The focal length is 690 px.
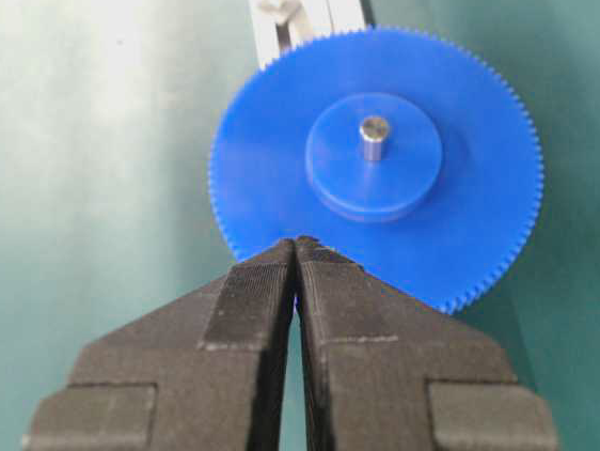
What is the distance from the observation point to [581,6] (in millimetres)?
391

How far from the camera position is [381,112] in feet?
0.990

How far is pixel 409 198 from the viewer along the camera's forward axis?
28.6 cm

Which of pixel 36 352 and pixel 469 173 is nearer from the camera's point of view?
pixel 469 173

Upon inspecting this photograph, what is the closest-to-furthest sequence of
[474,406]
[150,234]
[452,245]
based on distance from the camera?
[474,406] → [452,245] → [150,234]

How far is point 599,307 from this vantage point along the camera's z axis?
32.4 centimetres

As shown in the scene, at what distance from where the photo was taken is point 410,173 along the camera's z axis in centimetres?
29.0

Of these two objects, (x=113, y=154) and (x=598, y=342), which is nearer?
(x=598, y=342)

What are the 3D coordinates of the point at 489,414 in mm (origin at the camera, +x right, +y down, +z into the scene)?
(20, 20, 73)

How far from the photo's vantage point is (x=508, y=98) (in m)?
0.309

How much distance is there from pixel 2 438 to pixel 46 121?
0.169 m

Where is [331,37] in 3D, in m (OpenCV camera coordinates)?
(0.015, -0.088, 0.328)

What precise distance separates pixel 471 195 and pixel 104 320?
0.600 ft

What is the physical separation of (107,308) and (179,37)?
16.2 centimetres

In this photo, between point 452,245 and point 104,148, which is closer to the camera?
point 452,245

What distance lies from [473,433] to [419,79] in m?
0.264

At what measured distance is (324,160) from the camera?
29.5 centimetres

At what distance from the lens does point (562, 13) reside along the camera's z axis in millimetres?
390

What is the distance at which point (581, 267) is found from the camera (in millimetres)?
332

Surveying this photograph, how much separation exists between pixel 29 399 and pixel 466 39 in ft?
0.963

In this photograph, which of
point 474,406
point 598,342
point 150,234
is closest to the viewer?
point 474,406

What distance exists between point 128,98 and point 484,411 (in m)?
0.346

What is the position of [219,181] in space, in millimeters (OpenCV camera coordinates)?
(-35, -19, 303)
